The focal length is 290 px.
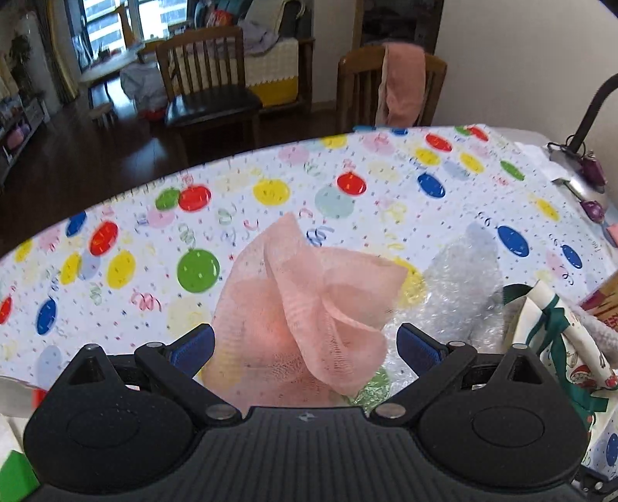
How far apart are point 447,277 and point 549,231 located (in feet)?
0.726

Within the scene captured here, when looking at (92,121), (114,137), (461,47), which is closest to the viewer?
(461,47)

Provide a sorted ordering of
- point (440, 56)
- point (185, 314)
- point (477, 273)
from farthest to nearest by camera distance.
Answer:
1. point (440, 56)
2. point (477, 273)
3. point (185, 314)

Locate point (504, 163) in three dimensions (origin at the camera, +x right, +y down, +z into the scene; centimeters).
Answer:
(33.5, -15.8, 38.6)

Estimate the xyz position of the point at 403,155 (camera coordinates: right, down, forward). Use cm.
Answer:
(13.7, -14.3, 37.4)

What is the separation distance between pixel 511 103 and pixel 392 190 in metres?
0.679

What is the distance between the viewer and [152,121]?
1.939 m

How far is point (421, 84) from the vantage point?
30.23 inches

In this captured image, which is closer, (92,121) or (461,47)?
(461,47)

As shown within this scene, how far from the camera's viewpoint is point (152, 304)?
0.242 meters

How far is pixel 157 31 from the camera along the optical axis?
2845 mm

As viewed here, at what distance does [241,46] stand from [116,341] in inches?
58.05

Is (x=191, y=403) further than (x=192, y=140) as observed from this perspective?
No

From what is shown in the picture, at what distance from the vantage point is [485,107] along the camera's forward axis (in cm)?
69.6

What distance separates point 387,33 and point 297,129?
6.309ft

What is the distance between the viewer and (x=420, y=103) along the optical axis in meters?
0.821

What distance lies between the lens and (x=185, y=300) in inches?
9.66

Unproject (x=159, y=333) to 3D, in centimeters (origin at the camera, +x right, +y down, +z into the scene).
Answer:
(-12.9, 6.7, 22.6)

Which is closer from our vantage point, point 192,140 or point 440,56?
point 440,56

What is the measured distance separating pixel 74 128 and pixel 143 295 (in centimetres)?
328.0

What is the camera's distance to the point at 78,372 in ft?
0.209

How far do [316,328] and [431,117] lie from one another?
1057 millimetres

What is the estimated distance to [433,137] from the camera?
408 millimetres
